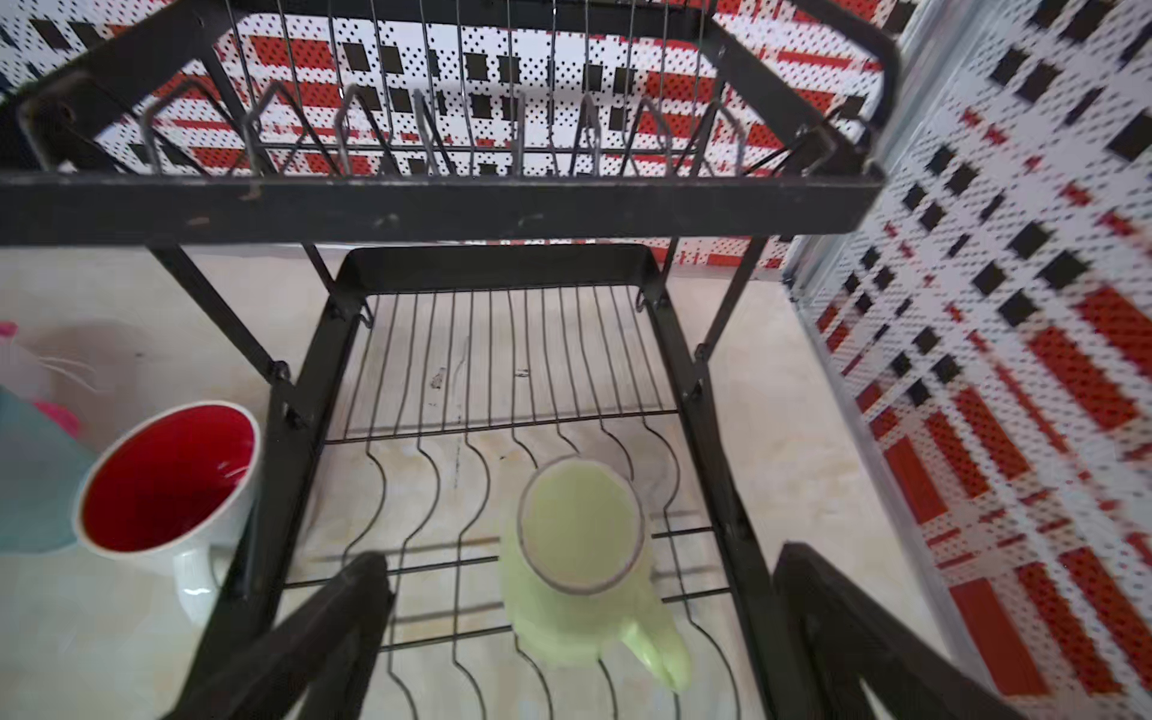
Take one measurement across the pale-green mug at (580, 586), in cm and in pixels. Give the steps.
Physical size ≈ 6.9 cm
Edges: (505, 610), (653, 564)
Apparent size = sqrt((653 - 505)^2 + (610 - 564)^2) = 155 px
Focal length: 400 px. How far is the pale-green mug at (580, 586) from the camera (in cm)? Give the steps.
Depth = focal length * physical size / apparent size = 400 * 6.9 / 155 = 17.8 cm
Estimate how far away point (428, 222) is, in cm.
11.8
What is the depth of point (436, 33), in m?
0.36
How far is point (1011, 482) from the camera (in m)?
0.30
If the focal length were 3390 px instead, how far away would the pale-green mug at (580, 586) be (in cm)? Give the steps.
Depth = focal length * physical size / apparent size = 3390 * 6.9 / 155 = 150.9 cm
